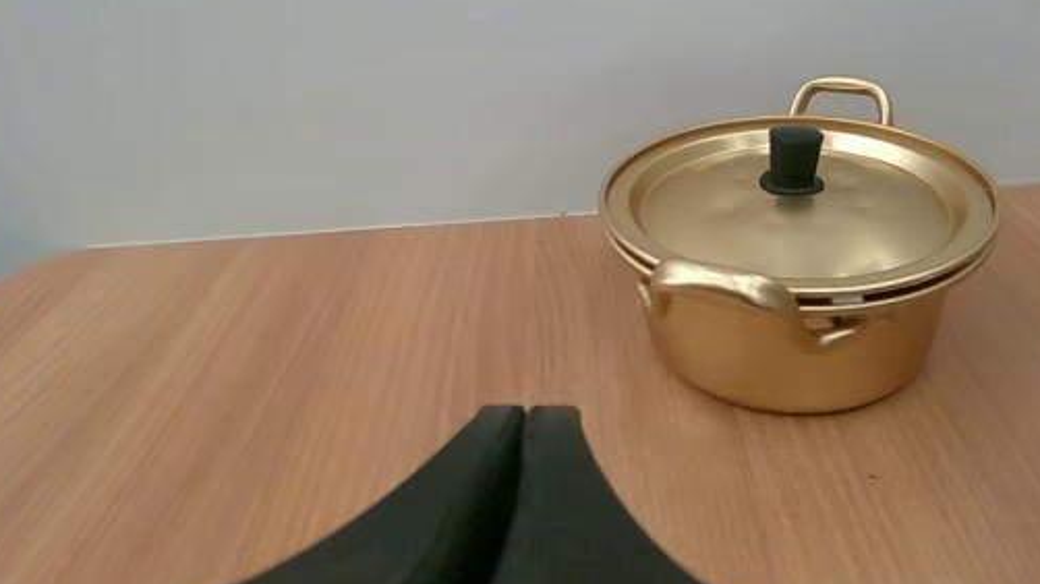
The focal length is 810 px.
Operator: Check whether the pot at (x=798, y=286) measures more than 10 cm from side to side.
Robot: yes
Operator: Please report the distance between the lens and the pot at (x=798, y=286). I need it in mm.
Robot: 288 mm
